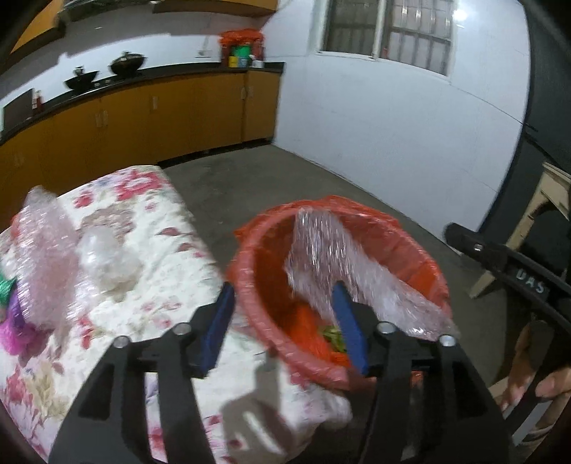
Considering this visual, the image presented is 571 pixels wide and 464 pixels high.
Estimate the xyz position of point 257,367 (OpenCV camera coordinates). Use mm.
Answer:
(-21, 107, 151)

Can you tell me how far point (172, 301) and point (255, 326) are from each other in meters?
0.08

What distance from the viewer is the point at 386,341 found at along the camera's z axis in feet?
0.22

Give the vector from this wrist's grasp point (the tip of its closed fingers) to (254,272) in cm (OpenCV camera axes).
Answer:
(-3.1, 0.7, 10.0)

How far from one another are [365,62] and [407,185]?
900mm

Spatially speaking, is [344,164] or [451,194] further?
[344,164]

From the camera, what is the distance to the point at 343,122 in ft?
4.69

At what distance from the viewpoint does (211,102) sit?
4.690 ft

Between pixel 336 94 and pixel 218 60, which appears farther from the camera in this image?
pixel 218 60

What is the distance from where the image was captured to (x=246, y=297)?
201 millimetres

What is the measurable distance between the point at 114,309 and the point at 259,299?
0.15m

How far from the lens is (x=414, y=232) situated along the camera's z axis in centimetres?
119.3

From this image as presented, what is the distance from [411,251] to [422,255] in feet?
0.07

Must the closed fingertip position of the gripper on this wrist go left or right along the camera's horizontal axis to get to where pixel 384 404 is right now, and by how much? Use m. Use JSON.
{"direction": "right", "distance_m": 0.027}

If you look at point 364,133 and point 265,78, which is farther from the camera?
point 265,78

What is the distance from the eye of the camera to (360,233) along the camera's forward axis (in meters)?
0.36

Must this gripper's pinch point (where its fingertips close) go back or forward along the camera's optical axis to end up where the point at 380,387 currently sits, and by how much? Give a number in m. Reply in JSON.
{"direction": "back", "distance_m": 0.084}

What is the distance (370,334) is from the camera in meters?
0.07

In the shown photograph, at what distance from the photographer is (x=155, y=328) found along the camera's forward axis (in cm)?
16.0

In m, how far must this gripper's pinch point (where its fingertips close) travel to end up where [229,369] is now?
0.09

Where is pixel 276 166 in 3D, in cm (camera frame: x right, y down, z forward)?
(-6.2, -52.7, 168.2)

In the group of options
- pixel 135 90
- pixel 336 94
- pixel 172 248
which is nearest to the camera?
pixel 172 248

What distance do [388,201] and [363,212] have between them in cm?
122.8

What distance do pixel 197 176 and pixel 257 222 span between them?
133.6cm

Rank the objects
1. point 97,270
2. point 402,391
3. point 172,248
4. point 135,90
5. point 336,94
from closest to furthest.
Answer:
1. point 402,391
2. point 97,270
3. point 172,248
4. point 135,90
5. point 336,94

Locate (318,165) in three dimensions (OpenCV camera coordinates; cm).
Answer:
(29.1, -57.4, 177.6)

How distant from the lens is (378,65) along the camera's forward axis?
3.365 ft
